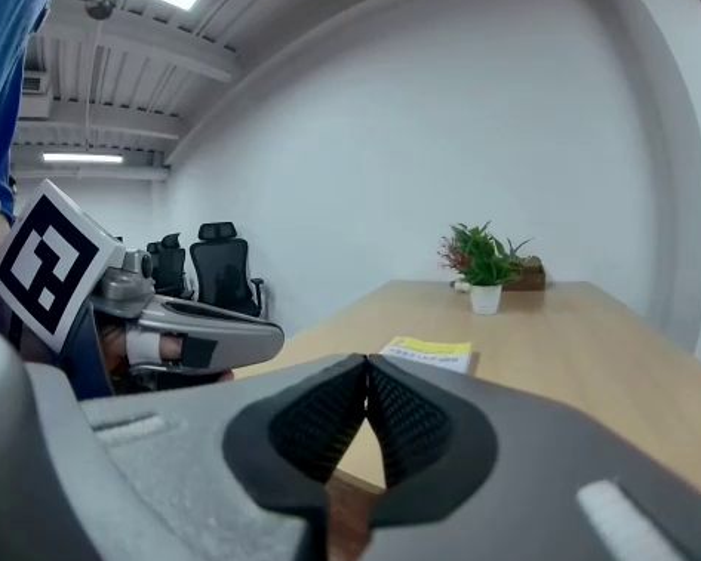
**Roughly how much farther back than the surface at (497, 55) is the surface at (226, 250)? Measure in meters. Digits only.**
1.296

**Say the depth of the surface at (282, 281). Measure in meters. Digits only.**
1.839

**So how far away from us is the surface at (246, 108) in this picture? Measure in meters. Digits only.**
1.713

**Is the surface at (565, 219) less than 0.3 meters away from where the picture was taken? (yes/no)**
no

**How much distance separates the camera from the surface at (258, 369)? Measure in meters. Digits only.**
0.478

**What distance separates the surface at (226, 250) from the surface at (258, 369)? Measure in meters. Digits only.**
1.799

